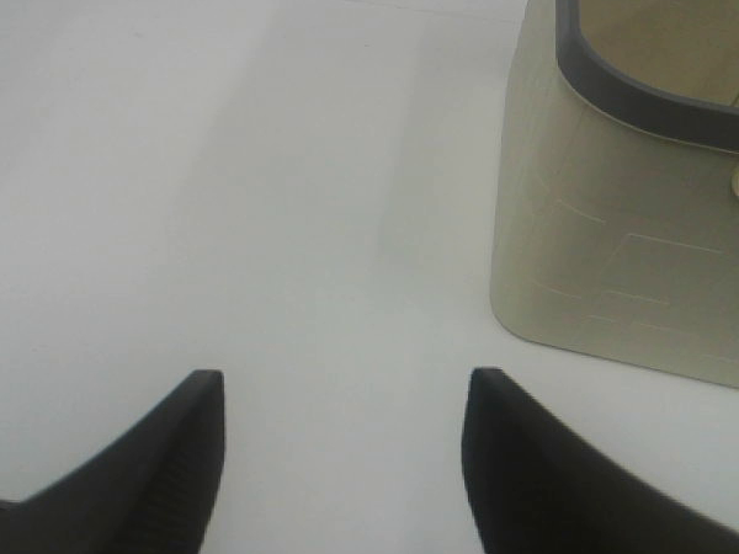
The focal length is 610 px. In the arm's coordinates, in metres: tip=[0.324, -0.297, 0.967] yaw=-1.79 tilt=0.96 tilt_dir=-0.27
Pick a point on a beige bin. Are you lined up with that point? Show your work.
Beige bin: pixel (616, 238)
Going straight down, the gripper lands: below the image
Offset right in the image ≈ 0.156 m
Offset up in the image ≈ 0.144 m
Image right, in the arm's axes = (cos(yaw), sin(yaw)) = (cos(-1.79), sin(-1.79)) = (-0.217, -0.976)
Image up, in the arm's axes = (-sin(yaw), cos(yaw)) = (0.976, -0.217)
Move = offset right · image right + offset up · image up = 0.156 · (-0.217, -0.976) + 0.144 · (0.976, -0.217) = (0.107, -0.184) m
Target = tip + move = (0.324, -0.297) + (0.107, -0.184) = (0.431, -0.481) m
Length of the move = √(0.107² + (-0.184)²) = 0.213 m
Lined up (within 0.02 m)? 0.213 ≥ 0.02, so no
